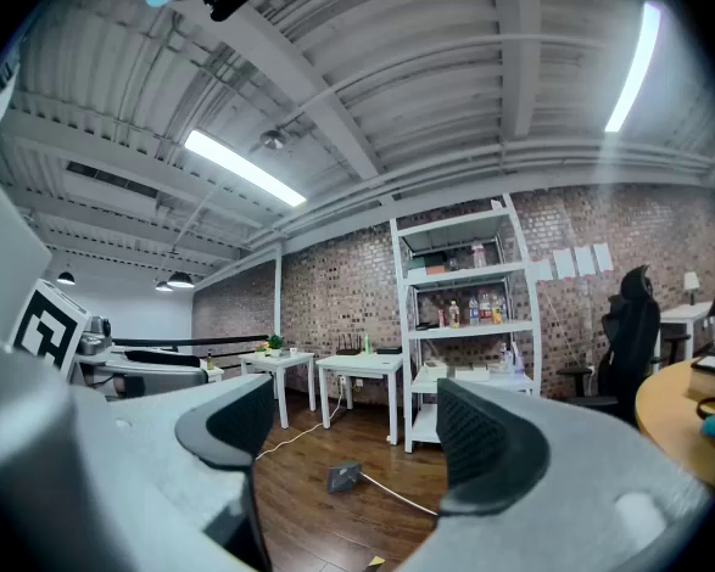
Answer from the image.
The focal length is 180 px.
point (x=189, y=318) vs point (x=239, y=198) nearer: point (x=239, y=198)
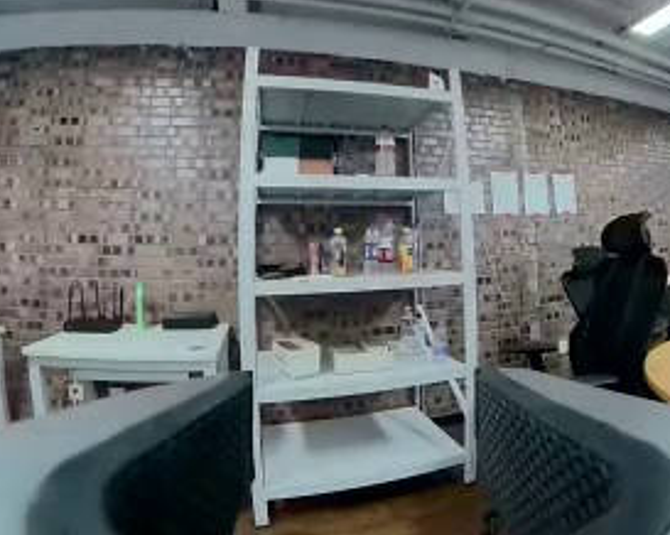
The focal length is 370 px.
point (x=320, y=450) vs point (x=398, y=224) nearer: point (x=320, y=450)
